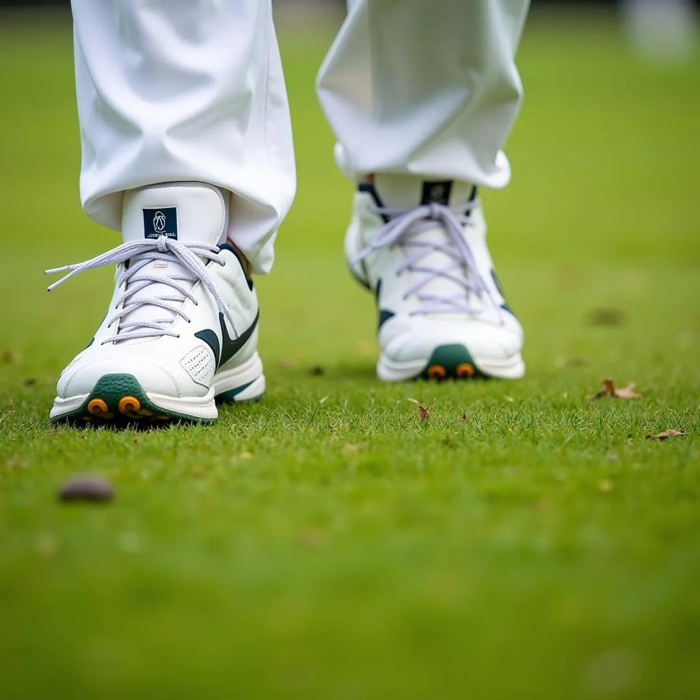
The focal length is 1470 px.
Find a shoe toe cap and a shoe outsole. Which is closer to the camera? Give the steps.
Shoe toe cap: at (451, 334), depth ~ 115.0 cm
Shoe outsole: at (122, 406), depth ~ 91.6 cm
Comparison: 91.6 < 115.0
Closer: shoe outsole
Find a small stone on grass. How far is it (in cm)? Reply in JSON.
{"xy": [86, 489], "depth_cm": 76.2}
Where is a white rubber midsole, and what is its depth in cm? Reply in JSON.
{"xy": [193, 403], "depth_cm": 94.7}
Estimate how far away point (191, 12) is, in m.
0.988
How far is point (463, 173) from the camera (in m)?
1.181
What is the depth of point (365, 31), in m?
1.183
